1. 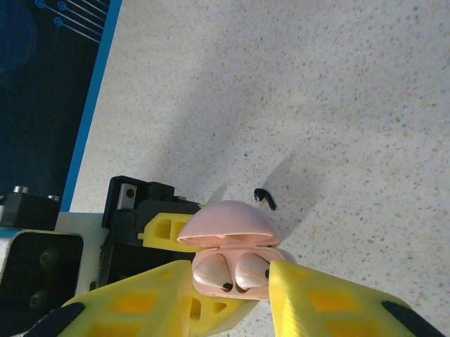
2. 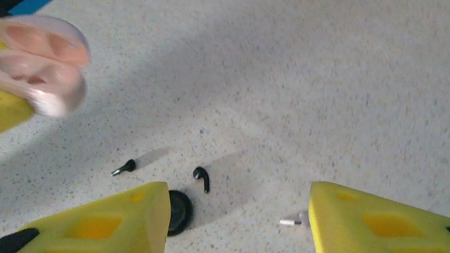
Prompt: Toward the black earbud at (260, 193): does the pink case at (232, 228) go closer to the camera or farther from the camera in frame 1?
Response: farther

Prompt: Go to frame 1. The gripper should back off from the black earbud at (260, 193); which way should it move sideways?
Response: left

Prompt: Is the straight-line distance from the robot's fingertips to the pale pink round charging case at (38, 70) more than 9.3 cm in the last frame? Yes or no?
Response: yes

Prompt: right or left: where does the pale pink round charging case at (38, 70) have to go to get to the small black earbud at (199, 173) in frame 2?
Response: right

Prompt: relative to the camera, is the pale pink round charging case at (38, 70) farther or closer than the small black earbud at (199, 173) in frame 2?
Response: closer

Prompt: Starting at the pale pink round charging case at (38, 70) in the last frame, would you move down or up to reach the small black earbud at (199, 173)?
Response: down

